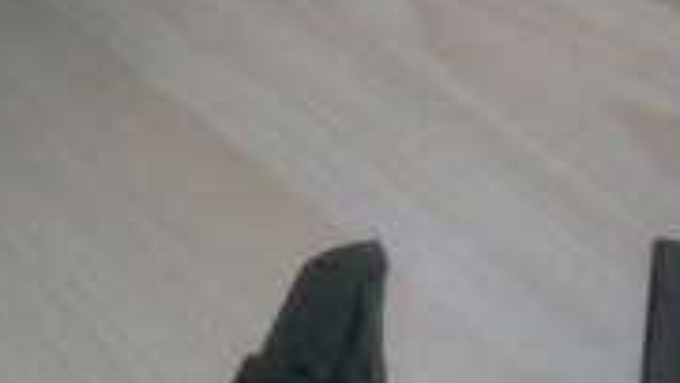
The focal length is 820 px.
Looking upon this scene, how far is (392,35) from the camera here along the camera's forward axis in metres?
0.223

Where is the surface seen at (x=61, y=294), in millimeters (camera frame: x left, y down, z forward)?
(64, 24, 198)

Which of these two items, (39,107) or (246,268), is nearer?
(246,268)

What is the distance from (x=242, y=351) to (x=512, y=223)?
64 millimetres

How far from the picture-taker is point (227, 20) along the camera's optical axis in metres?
0.246

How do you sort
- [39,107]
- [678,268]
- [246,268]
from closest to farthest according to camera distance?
[678,268], [246,268], [39,107]

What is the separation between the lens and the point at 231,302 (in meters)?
0.183

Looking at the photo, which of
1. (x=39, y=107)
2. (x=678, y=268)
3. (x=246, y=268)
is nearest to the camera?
(x=678, y=268)

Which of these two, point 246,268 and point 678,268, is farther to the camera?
point 246,268

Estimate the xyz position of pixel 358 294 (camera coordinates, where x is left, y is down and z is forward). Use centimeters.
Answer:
(-0.2, 1.1, 9.0)

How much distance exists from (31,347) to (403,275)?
0.281 feet

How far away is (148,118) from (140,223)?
36 millimetres

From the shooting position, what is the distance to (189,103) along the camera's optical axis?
0.747 feet

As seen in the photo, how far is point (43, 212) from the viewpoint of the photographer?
0.217 m

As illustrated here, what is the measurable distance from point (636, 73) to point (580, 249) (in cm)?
5.3

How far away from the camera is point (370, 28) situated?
0.747 feet

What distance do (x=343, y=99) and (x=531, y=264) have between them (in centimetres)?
7.1

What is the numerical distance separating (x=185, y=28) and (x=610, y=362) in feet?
0.523

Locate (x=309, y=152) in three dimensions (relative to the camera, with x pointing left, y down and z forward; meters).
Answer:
(0.007, -0.009, 0.204)

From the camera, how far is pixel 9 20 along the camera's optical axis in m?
0.275

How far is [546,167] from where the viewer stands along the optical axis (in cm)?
18.2

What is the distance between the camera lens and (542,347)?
15.4 cm

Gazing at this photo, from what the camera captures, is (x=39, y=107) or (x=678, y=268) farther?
(x=39, y=107)
